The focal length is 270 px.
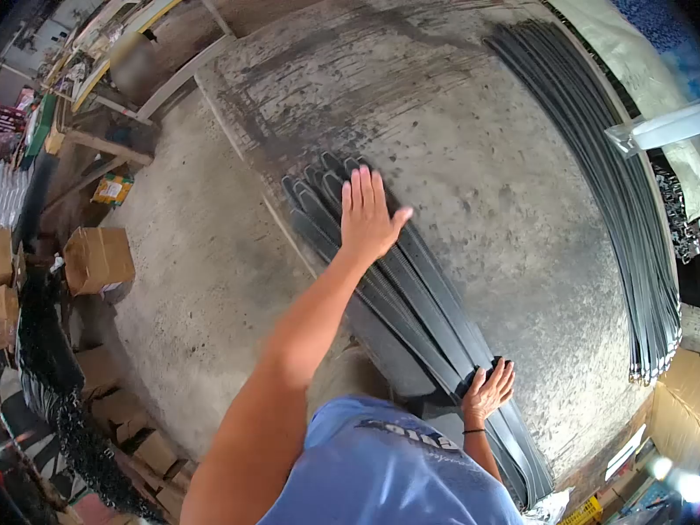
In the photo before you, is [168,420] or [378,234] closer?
[378,234]

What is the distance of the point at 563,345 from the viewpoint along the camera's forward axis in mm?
527

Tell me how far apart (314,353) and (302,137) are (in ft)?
1.357

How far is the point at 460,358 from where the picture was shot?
50.8cm

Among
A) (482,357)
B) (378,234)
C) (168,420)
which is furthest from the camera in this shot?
(168,420)

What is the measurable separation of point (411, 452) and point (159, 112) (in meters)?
2.008

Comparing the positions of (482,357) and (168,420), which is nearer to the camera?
(482,357)

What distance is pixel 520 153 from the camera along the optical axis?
49.6 cm

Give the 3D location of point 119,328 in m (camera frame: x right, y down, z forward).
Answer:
(-1.757, 0.492, 1.434)

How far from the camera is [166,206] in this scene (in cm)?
134.0

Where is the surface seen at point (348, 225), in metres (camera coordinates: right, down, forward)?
(-0.003, -0.064, 0.468)

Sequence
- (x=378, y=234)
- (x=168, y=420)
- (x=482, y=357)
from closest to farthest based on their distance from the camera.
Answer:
(x=378, y=234), (x=482, y=357), (x=168, y=420)

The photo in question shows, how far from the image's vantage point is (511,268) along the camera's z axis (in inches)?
20.35

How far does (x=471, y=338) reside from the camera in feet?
1.683

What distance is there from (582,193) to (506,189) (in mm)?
275

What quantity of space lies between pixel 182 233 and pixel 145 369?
1086mm

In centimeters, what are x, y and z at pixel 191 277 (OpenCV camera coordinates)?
(-90.4, 8.2, 134.6)

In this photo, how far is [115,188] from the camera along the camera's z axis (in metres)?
1.230

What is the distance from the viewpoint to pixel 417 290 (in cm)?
50.2

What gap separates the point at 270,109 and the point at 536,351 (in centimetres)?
84.9

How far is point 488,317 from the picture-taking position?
0.522 metres

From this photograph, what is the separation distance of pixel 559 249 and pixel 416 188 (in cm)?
39.7

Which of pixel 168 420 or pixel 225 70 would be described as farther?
pixel 168 420
